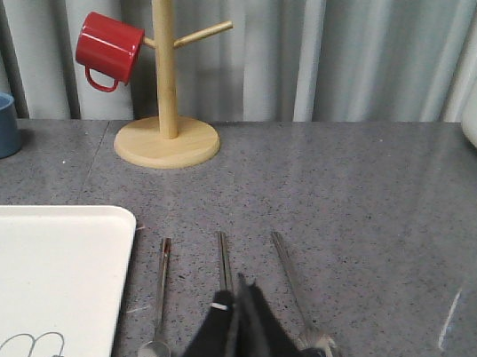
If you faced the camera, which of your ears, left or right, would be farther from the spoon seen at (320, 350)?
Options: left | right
right
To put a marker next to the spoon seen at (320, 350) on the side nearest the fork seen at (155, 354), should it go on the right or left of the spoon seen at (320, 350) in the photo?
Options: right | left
left
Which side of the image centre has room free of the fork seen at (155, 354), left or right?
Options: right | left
right
